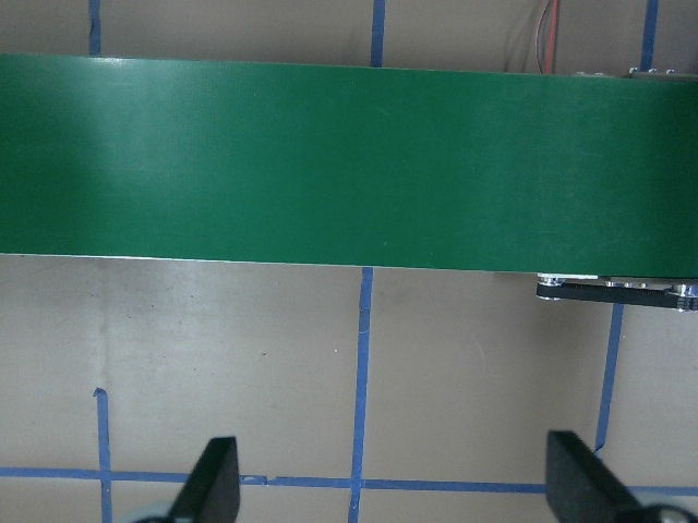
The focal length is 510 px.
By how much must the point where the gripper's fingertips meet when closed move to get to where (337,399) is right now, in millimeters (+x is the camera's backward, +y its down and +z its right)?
(-329, 75, -25)

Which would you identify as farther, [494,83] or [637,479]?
[637,479]

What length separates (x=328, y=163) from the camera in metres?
0.38

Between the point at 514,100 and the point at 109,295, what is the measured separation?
1.271 ft

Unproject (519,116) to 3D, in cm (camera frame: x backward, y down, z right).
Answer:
(-37.9, -10.9, 12.6)

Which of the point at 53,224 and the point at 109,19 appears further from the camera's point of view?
the point at 109,19

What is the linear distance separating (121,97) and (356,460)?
0.38 m

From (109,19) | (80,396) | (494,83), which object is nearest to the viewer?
(494,83)

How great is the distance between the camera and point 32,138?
0.38 metres

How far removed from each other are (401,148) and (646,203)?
19.4 centimetres

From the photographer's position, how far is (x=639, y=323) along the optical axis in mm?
481

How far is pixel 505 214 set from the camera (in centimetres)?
39.0

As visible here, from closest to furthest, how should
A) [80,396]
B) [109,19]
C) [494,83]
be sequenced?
[494,83] < [109,19] < [80,396]

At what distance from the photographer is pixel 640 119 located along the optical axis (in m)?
0.38

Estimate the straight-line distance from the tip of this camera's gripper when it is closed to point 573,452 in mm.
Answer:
55

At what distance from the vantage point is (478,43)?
0.44 m

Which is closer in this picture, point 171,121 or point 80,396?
point 171,121

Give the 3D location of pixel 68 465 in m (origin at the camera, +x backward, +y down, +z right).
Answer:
(-0.496, 0.201, -0.278)

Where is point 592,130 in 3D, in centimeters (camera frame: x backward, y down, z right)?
(-38.2, -9.9, 18.2)

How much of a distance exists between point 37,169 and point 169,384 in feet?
0.73

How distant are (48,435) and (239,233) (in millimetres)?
300

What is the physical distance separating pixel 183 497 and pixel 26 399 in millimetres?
468

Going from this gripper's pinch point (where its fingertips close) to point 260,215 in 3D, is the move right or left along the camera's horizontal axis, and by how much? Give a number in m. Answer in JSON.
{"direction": "left", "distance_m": 0.081}

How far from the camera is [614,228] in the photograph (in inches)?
15.47

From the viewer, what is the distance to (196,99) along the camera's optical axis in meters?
0.37

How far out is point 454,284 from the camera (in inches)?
18.59

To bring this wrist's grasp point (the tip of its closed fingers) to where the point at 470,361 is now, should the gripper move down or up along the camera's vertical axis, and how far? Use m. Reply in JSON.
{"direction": "down", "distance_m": 0.038}
